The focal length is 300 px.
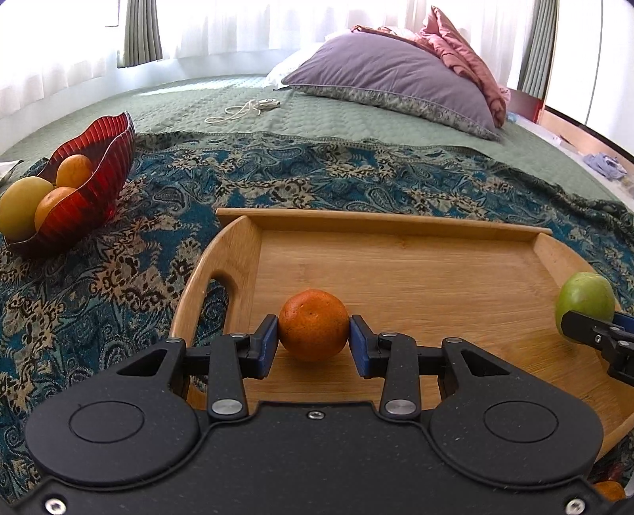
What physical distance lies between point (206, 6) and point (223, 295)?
162.6 cm

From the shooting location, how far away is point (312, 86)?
0.819 m

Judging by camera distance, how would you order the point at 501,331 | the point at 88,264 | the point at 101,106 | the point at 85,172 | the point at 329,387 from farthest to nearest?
the point at 101,106, the point at 85,172, the point at 88,264, the point at 501,331, the point at 329,387

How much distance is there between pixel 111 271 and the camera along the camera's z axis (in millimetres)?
215

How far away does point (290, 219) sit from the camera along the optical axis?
25.4 cm

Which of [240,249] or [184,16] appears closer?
[240,249]

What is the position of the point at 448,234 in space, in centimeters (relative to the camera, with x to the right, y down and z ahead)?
(13.0, -1.5, 27.0)

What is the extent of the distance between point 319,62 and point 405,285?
2.798 ft

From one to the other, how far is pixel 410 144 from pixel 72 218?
1.842 ft

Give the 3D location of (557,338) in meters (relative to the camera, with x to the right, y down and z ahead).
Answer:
(0.202, 0.075, 0.177)

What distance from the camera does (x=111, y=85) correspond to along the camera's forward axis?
109.2cm

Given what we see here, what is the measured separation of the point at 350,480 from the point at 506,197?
1.538 feet

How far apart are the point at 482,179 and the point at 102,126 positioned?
58.7 cm

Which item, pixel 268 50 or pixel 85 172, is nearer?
pixel 85 172

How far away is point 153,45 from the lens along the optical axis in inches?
42.16

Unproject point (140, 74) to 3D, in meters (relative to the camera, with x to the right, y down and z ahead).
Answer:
(-0.986, -0.988, 1.234)

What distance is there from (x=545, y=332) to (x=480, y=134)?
0.692 m

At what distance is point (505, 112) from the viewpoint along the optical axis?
788 mm

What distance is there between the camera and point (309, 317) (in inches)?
5.49

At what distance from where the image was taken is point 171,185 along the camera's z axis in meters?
0.314

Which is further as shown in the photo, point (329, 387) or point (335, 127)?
point (335, 127)

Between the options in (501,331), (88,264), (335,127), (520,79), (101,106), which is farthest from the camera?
(520,79)

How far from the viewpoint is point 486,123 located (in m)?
0.680
